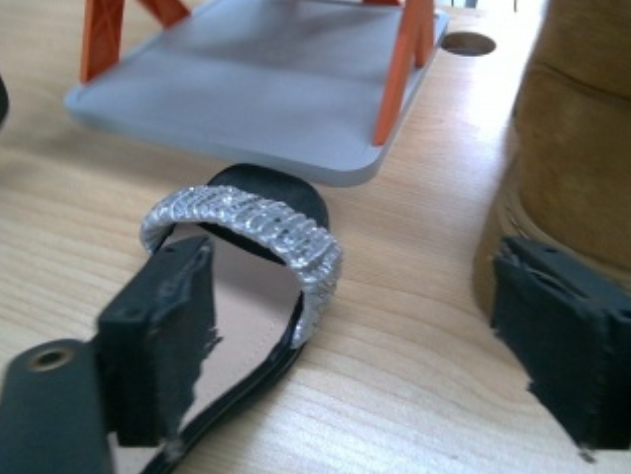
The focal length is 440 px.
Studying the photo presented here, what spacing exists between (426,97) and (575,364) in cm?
28.3

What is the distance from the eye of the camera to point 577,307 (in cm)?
7.1

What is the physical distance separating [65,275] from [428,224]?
0.19 meters

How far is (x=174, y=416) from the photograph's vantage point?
0.240ft

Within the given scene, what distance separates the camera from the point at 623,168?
0.14 metres

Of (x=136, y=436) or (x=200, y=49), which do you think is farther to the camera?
(x=200, y=49)

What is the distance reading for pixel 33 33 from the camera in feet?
1.42

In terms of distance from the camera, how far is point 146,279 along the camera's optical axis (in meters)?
0.08

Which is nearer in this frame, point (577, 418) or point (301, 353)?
point (577, 418)

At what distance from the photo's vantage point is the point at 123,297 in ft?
0.24

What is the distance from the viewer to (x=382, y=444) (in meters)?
0.16

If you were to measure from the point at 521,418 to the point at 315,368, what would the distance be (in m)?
0.08

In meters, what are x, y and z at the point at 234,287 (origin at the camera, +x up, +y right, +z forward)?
(-0.022, -0.035, 0.192)

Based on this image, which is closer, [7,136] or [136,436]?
[136,436]

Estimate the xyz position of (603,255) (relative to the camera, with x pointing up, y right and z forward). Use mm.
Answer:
(-6, 99, 150)

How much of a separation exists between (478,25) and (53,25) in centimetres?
42.2

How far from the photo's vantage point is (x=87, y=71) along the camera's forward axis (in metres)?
0.33

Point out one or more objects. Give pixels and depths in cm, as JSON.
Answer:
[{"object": "sparkly strap", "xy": [248, 216], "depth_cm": 17.5}]
